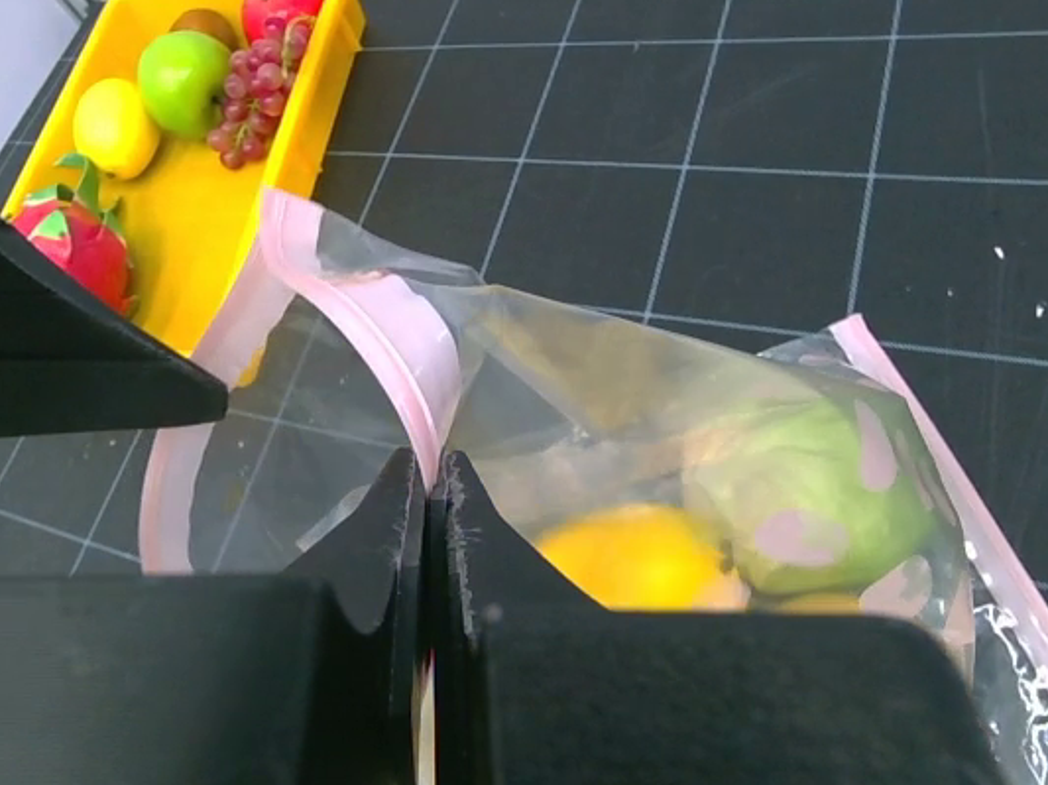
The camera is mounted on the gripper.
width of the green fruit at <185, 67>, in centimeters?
Probably around 6.6 cm.
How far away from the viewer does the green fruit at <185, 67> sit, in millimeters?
The depth is 580 mm.
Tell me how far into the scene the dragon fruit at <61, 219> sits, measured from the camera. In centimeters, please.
That's 51.1 cm.
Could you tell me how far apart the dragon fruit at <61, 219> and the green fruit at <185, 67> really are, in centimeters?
~15.8 cm
